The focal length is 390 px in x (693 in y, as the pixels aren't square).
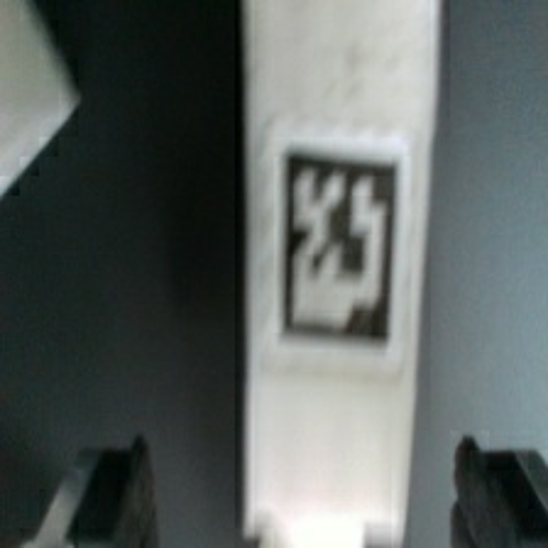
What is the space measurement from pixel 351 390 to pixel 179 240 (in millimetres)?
47

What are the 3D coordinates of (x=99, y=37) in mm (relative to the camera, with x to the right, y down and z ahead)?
(-42, -31, 91)

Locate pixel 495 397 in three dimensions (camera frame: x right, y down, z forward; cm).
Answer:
(6.0, 2.0, 10.7)

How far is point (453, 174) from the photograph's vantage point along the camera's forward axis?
0.099 m

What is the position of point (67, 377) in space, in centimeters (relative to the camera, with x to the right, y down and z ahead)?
(-5.4, 1.6, 9.9)

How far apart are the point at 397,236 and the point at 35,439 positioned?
9.4 centimetres

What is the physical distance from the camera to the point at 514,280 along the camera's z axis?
10.3cm

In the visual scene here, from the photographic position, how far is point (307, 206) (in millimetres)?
74

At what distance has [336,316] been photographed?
75 mm

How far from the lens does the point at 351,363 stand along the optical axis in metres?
0.076

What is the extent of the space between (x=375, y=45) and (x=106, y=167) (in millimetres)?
64

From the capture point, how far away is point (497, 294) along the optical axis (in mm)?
103

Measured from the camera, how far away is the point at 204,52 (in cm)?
9.3

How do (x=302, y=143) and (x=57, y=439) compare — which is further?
(x=57, y=439)

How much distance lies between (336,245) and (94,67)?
0.062 meters

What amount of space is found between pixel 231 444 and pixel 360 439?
0.041 m

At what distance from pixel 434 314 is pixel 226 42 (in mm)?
67

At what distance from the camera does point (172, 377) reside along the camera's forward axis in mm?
100

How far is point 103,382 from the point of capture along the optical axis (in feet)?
0.326

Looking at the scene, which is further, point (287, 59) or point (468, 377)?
point (468, 377)
